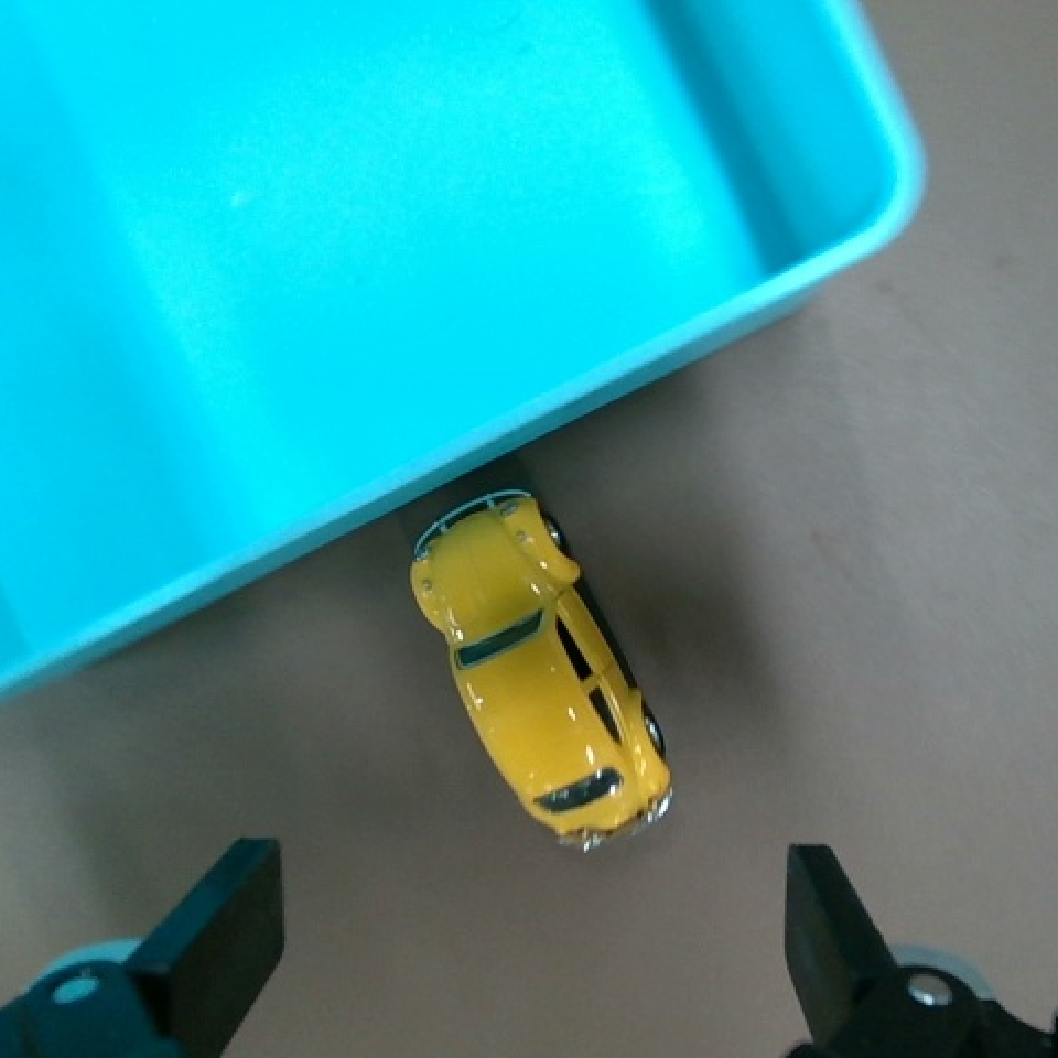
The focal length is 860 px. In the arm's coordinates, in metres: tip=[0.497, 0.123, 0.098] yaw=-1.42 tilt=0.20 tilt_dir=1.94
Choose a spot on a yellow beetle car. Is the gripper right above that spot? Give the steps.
Yellow beetle car: pixel (552, 699)
Spot straight below the gripper: (606, 724)
Gap right in the picture ≈ -0.014 m
Gap up in the picture ≈ 0.008 m
Picture right, in the arm's axes = (cos(yaw), sin(yaw)) = (cos(-1.42), sin(-1.42)) = (0.150, -0.989)
Picture up, in the arm's axes = (-sin(yaw), cos(yaw)) = (0.989, 0.150)
Move = gap right × picture right + gap up × picture up = -0.014 × (0.150, -0.989) + 0.008 × (0.989, 0.150) = (0.006, 0.015) m
Target = tip + move = (0.497, 0.123) + (0.006, 0.015) = (0.503, 0.138) m
Length of the move = √(0.006² + 0.015²) = 0.016 m
Lined up (within 0.02 m)? 0.016 < 0.02, so yes
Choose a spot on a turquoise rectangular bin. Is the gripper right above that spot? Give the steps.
Turquoise rectangular bin: pixel (239, 270)
Spot straight below the gripper: (606, 724)
Gap right in the picture ≈ -0.124 m
Gap up in the picture ≈ 0.135 m
Picture right, in the arm's axes = (cos(yaw), sin(yaw)) = (cos(-1.42), sin(-1.42)) = (0.150, -0.989)
Picture up, in the arm's axes = (-sin(yaw), cos(yaw)) = (0.989, 0.150)
Move = gap right × picture right + gap up × picture up = -0.124 × (0.150, -0.989) + 0.135 × (0.989, 0.150) = (0.115, 0.143) m
Target = tip + move = (0.497, 0.123) + (0.115, 0.143) = (0.612, 0.266) m
Length of the move = √(0.115² + 0.143²) = 0.184 m
Lined up (within 0.02 m)? 0.184 ≥ 0.02, so no
